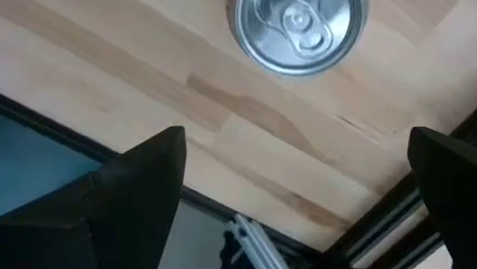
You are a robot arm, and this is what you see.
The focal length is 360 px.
**Is the silver can less than 4in from the gripper's fingertips? True or false?**
True.

